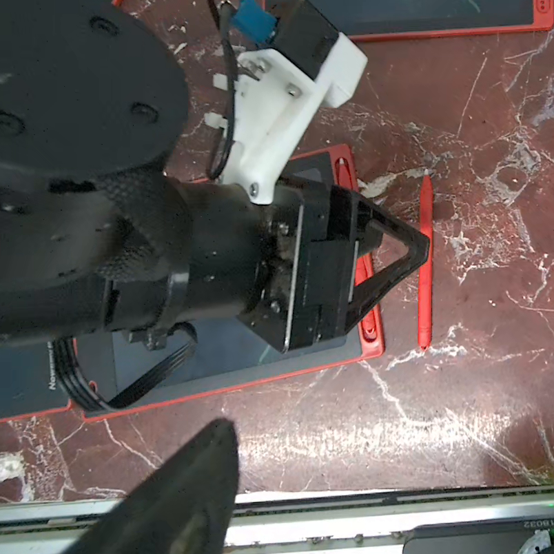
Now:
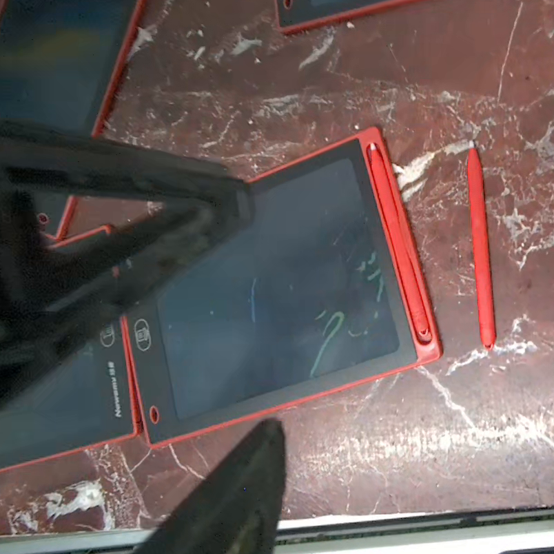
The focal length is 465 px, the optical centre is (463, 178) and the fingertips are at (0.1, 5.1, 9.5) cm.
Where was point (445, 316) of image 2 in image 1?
[390, 318]
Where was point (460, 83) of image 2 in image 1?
[426, 117]
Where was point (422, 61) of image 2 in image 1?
[395, 93]
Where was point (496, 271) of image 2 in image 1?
[438, 283]
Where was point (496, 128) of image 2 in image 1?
[453, 161]
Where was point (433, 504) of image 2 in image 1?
[360, 483]
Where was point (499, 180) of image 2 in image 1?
[450, 206]
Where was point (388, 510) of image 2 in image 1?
[319, 487]
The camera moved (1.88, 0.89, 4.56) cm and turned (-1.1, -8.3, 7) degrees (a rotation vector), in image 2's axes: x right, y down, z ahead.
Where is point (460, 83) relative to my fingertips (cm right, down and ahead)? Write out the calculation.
In image 1: (426, 117)
Lens distortion: small
With the camera's turn undone = (426, 117) rotated by (1.1, 8.3, -7) degrees = (486, 109)
Disparity in x = 486 - 460 = 26 px
Pixels from centre = 486 - 463 = 23 px
Depth = (focal length · move right - pixels from centre · move ahead) / disparity = (465 · 1.88 - 23 · 4.56) / 26 = (874.2 - 104.88) / 26 = 769.32 / 26 = 29.6 cm
Right of the camera ≈ -0.2 cm
Down from the camera ≈ -5.6 cm
Offset = (right, down, depth) - fingertips = (-0.2, -5.6, 29.6) - (0.1, 5.1, 9.5) = (-0.3, -10.7, 20.1) cm
Between the fingers? no
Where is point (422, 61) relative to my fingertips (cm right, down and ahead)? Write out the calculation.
In image 1: (395, 93)
Lens distortion: small
With the camera's turn undone = (395, 93) rotated by (1.1, 8.3, -7) degrees = (452, 90)
Disparity in x = 452 - 422 = 30 px
Pixels from centre = 452 - 463 = -11 px
Depth = (focal length · move right - pixels from centre · move ahead) / disparity = (465 · 1.88 - (-11) · 4.56) / 30 = (874.2 - (-50.16)) / 30 = 924.36 / 30 = 30.8 cm
Right of the camera ≈ -2.7 cm
Down from the camera ≈ -7.2 cm
Offset = (right, down, depth) - fingertips = (-2.7, -7.2, 30.8) - (0.1, 5.1, 9.5) = (-2.8, -12.3, 21.3) cm
Between the fingers? no
